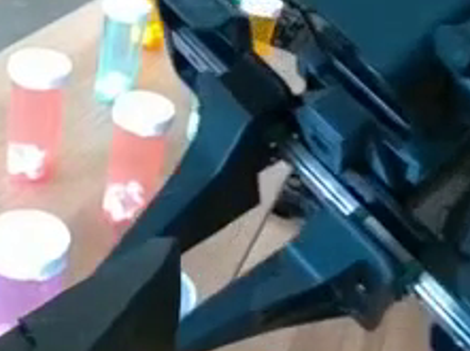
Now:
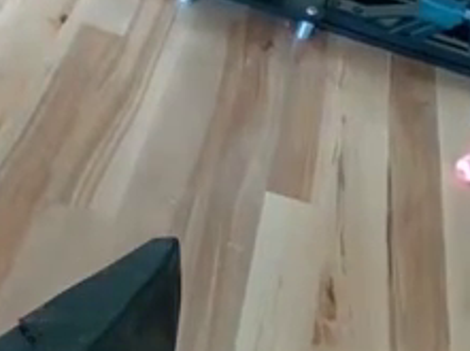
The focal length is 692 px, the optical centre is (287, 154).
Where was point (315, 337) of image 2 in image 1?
out of view
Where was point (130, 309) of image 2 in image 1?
on the gripper
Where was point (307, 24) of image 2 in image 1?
out of view
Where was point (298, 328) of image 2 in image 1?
out of view
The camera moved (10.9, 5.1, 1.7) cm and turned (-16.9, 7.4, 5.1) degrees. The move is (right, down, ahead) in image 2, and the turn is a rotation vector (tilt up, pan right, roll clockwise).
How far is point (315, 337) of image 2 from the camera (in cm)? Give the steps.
Match in image 1: out of view, so can't triangulate
Estimated depth: about 40.9 cm
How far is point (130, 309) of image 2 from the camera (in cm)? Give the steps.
Match in image 1: it moves with the camera, so can't triangulate
Estimated depth: about 7.9 cm
